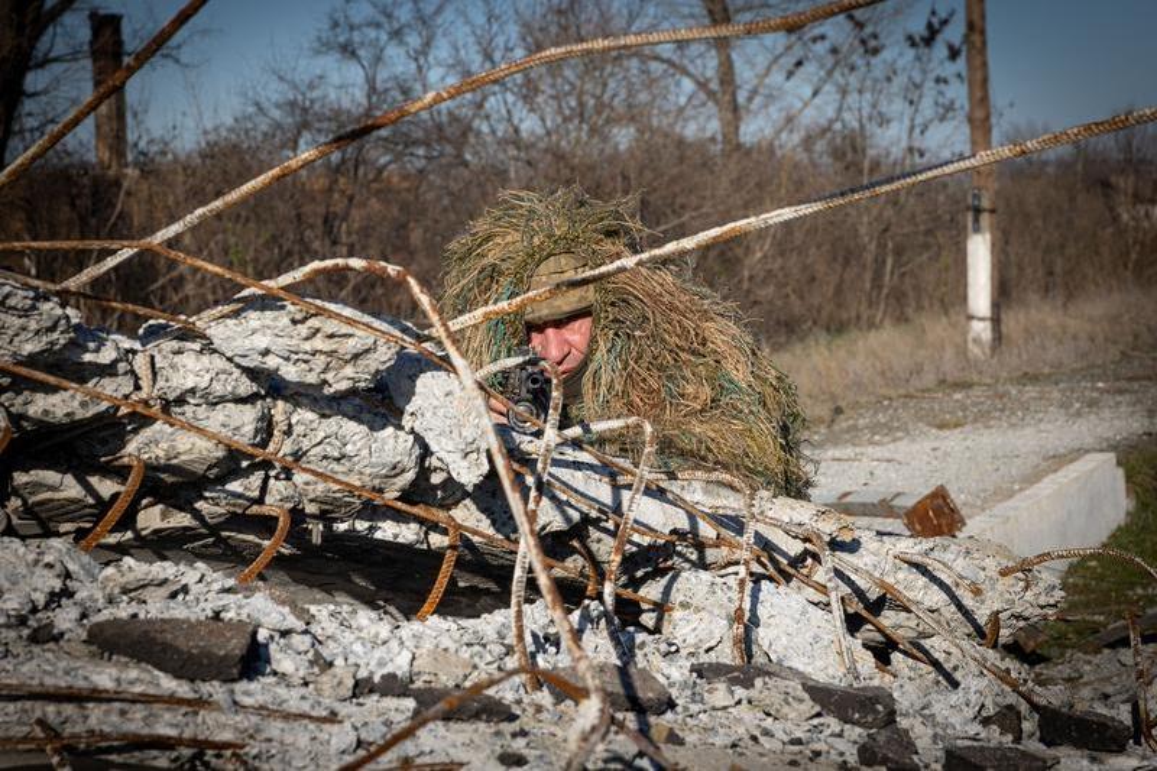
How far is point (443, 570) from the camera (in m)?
2.948
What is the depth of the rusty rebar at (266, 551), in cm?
288.5
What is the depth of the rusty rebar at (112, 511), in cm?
274.0
